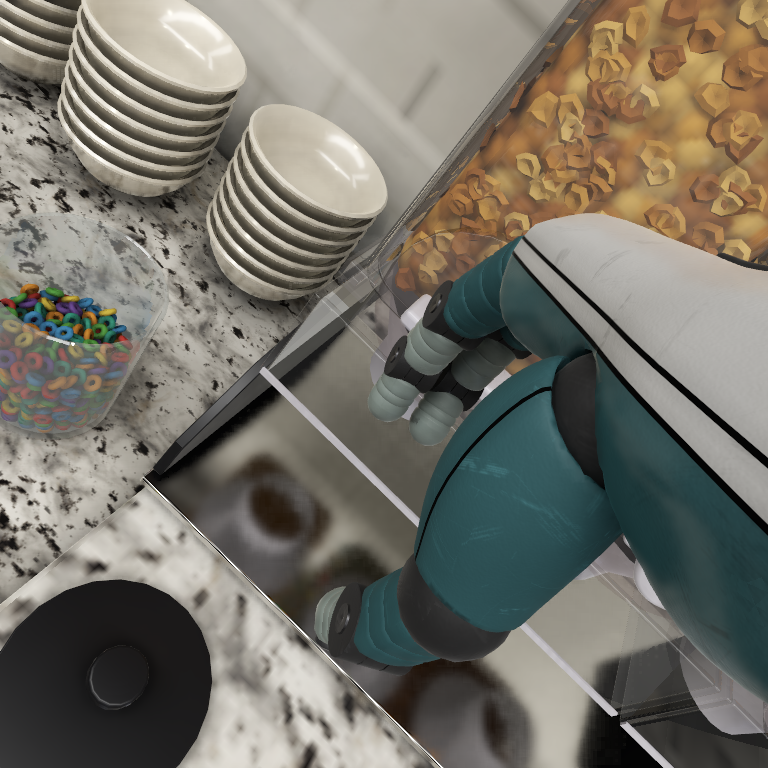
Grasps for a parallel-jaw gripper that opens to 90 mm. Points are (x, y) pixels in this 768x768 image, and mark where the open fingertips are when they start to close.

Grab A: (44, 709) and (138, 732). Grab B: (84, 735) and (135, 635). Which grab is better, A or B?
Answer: B

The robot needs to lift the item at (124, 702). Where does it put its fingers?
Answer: [[81, 646], [140, 720]]

